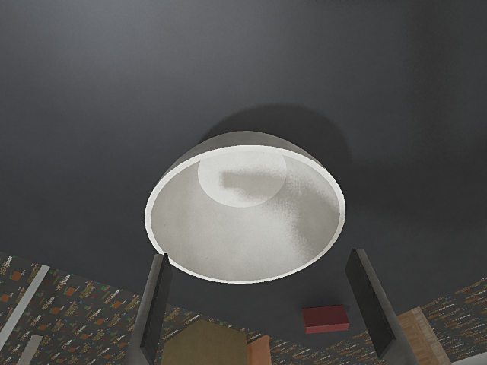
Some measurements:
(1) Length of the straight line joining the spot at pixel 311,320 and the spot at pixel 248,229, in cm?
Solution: 18.7 cm
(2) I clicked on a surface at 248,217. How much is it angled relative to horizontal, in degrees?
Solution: 60°
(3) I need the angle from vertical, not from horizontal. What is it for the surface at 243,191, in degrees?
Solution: 90°
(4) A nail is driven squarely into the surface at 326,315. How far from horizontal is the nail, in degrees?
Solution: 0°
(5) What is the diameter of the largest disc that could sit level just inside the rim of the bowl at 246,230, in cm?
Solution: 10.7 cm
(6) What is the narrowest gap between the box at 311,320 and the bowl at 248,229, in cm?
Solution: 17.0 cm
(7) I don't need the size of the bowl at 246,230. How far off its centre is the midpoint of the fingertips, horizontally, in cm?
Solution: 0.7 cm
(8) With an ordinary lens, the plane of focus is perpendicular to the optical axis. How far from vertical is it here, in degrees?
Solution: 51°
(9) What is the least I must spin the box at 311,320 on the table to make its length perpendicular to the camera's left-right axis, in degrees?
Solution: 87°
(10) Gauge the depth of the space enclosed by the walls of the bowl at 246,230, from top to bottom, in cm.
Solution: 5.3 cm
